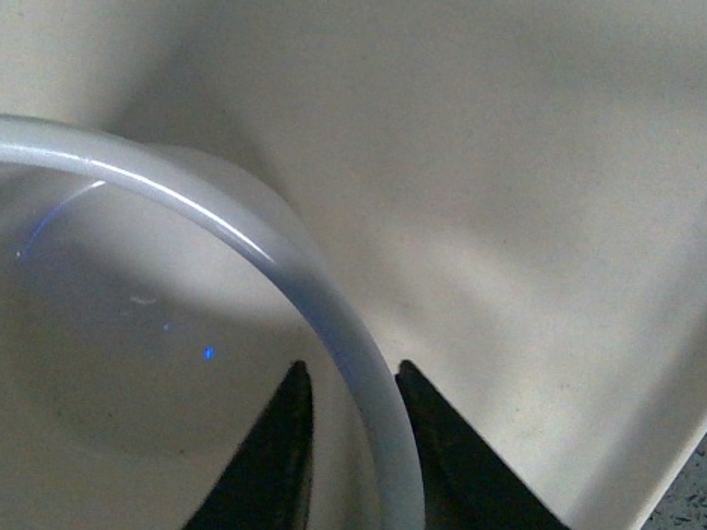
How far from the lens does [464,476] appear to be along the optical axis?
73 millimetres

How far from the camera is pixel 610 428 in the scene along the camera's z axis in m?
0.14

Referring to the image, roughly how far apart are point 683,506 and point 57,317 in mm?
149

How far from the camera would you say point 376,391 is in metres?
0.07

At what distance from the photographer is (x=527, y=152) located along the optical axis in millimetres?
140

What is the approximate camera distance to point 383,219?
0.464ft

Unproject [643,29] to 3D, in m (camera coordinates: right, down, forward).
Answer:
(0.065, -0.053, 0.137)

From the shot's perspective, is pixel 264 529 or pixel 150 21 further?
pixel 150 21

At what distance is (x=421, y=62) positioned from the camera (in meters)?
0.14

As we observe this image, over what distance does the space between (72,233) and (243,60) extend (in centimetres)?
5.7

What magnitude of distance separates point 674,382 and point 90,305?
5.26 inches

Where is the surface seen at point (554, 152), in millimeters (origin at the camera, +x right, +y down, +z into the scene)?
(46, -26, 139)

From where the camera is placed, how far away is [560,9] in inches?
5.41

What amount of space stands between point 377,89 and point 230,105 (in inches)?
1.39

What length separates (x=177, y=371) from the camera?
0.14m

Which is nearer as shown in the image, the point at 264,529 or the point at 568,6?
the point at 264,529

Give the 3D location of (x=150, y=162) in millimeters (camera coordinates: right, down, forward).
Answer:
(-23, -11, 65)

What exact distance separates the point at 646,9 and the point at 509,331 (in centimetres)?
7.9

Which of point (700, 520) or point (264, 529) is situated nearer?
point (264, 529)

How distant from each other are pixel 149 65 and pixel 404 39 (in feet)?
0.20

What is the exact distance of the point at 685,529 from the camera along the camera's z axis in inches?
5.64
